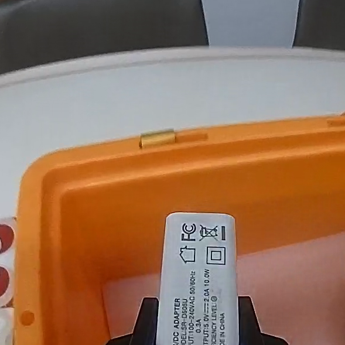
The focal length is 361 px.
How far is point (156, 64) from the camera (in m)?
0.507
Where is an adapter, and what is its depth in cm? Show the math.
Location: (199, 289)
Edges: (160, 289), (236, 290)
Size in pixels = √((236 - 160)² + (290 - 289)²) = 76 px
Real size ≈ 2.1 cm
Distance = focal length × real size / size in pixels = 361 × 2.1 / 76 = 10.0 cm
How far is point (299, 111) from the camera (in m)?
0.451
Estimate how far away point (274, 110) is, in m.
0.450
